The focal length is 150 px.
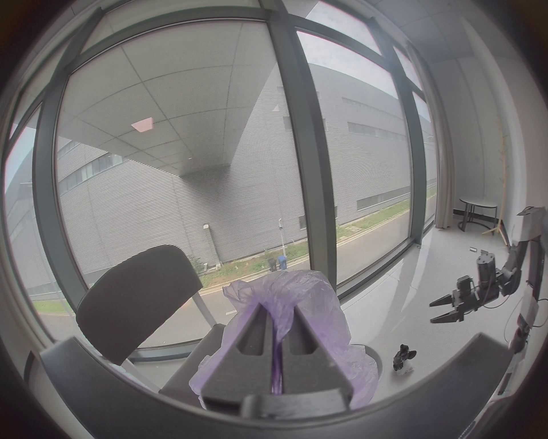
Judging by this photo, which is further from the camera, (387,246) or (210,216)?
(387,246)

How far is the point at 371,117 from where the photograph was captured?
2.921ft

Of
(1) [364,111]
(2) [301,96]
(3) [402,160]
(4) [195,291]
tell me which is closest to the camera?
(4) [195,291]

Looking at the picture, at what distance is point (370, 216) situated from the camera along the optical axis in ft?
3.413

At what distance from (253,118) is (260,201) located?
42.1 centimetres

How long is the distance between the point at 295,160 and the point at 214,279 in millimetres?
773

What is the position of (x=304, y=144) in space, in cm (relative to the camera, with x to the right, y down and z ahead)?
(15.1, -36.9, 66.9)

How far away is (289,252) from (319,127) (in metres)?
0.674

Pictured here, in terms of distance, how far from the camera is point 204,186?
0.634 m

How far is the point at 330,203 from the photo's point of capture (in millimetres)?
675

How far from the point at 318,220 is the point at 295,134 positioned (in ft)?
1.537

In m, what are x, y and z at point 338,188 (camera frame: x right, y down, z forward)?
(0.408, -0.200, 0.876)

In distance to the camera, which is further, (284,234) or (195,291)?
(284,234)

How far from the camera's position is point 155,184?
1.820ft

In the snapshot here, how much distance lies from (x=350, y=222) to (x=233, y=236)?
780mm

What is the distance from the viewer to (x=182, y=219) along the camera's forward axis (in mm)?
626

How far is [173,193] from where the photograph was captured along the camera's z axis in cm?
59.1

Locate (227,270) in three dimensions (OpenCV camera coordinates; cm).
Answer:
(-24.3, 26.9, 74.8)

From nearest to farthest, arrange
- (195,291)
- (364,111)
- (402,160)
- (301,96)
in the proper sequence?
(195,291), (301,96), (364,111), (402,160)

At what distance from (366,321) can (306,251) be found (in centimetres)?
62.5

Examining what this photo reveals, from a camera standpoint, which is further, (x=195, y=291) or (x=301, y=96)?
(x=301, y=96)

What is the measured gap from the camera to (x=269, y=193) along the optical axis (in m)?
0.742

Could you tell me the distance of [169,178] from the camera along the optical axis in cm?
57.2
